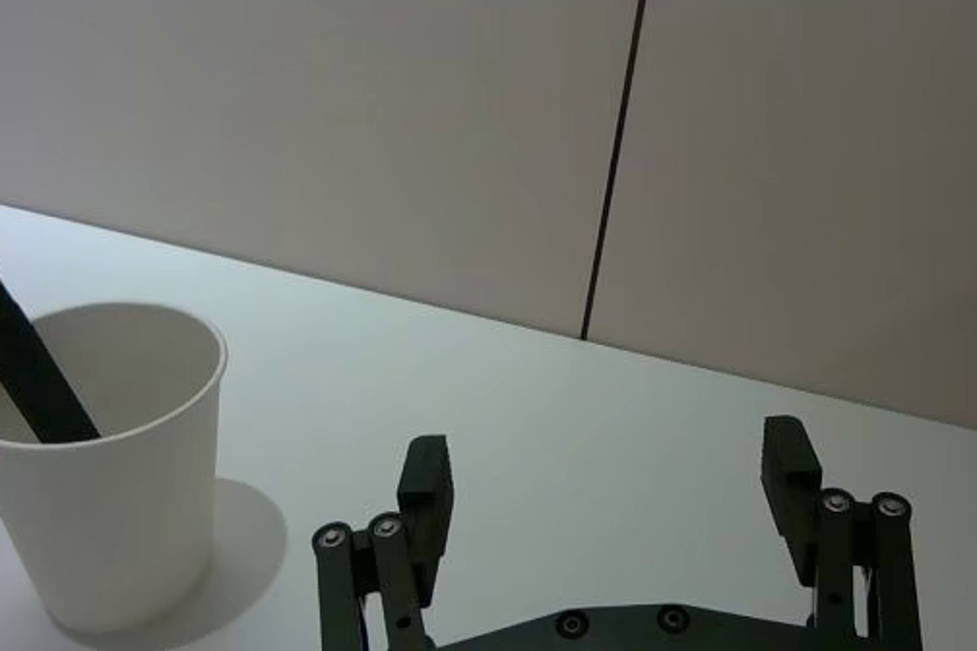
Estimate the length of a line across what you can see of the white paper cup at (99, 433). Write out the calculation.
Real span ≈ 12.9 cm
Edge pixels: (99, 305), (99, 630)
Span in pixels = 630 - 305 = 325 px
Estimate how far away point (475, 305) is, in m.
0.538
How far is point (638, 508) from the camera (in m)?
0.407
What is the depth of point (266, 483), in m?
0.385
